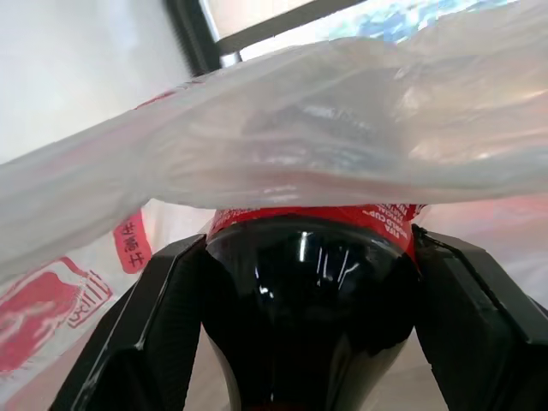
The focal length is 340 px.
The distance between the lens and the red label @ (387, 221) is 83 millimeters.
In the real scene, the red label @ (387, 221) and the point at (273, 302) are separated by 34 millimeters, point to point.
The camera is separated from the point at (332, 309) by 72 millimeters.
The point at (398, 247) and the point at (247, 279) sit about 36 millimeters from each other.
